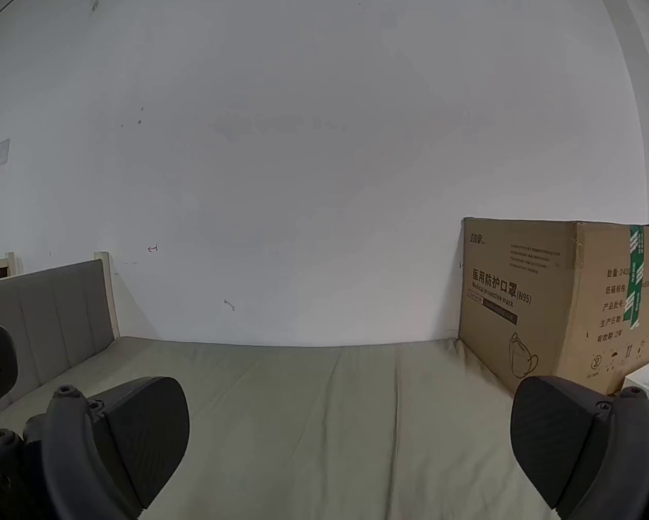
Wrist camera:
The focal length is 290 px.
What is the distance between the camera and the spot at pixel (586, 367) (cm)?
Approximately 50.0 centimetres.
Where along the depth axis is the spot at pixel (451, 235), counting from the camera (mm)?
About 1065 millimetres from the camera.
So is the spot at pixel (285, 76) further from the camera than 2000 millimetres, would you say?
No.
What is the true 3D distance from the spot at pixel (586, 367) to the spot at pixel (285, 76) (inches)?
The distance is about 54.0 inches.
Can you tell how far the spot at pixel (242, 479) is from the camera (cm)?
Its depth is about 45.5 centimetres.
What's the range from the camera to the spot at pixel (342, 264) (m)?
Depth: 1.086 metres.
